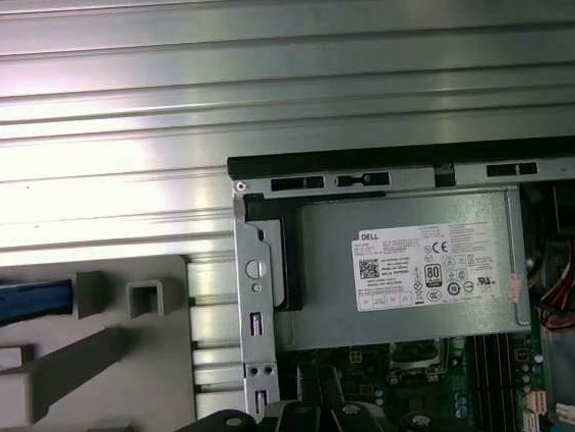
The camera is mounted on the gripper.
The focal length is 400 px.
Prompt: For this photo, is the grey fixture at (158,356) or the disk at (20,302) closer to the camera?
Response: The disk

Prompt: Could you estimate how far the point at (69,318) is from the camera?
Response: ~36.0cm

Prompt: What is the Euclidean distance between the grey fixture at (158,356) and the point at (426,124)?
Response: ~32.8cm

Prompt: Is the point at (340,215) or is the point at (35,194) the farther one from the camera?
Response: The point at (35,194)

Prompt: How far does the camera sit from the point at (360,388)?
Response: ~34.0cm

Prompt: what's the real distance the point at (35,194) to the disk at (20,302)
Response: ~14.4cm

Prompt: How far would I have to move to get from the point at (360,388) to the point at (69,318) in a straight line?
Response: ~26.6cm

